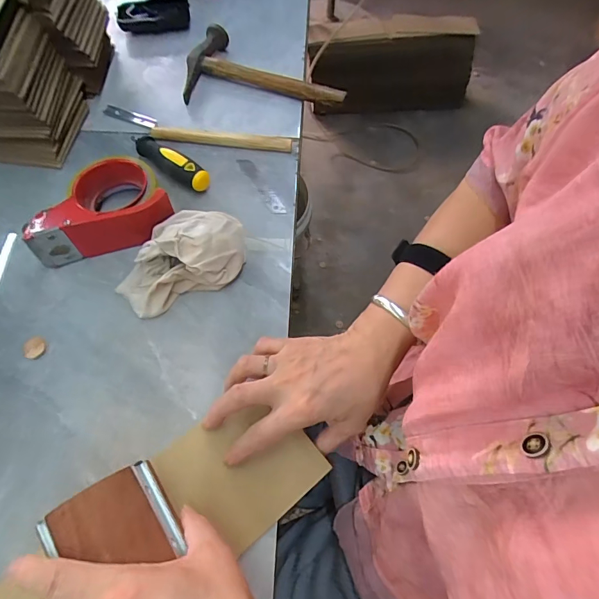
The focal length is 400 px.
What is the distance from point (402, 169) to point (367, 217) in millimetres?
287

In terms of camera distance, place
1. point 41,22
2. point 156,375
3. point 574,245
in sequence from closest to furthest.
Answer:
point 574,245 < point 156,375 < point 41,22

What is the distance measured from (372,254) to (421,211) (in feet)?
0.848

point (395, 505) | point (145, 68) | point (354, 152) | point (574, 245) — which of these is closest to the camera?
point (574, 245)

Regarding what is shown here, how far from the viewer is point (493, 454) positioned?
0.196m

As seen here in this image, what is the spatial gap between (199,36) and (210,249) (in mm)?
472

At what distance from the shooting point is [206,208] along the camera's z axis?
50.3 centimetres

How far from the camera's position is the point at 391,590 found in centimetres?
35.5

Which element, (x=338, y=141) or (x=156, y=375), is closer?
(x=156, y=375)

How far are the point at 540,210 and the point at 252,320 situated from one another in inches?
12.19

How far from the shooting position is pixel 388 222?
1.435 m

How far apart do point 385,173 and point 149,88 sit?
113.3 centimetres

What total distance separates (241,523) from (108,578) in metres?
0.136

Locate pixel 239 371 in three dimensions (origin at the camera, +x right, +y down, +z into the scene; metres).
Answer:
(-0.053, 0.063, 0.355)

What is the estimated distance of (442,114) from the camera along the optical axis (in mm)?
1719

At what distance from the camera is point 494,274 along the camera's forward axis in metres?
0.185

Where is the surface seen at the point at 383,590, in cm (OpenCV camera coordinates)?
(7.6, 26.3, 36.4)

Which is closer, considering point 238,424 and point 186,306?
point 238,424

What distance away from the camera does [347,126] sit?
1.732 m

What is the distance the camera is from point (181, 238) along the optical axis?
412 mm

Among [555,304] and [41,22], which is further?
[41,22]

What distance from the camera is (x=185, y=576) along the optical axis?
23.7cm

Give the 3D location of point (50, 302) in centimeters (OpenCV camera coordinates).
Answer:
(-26.7, 0.3, 43.3)
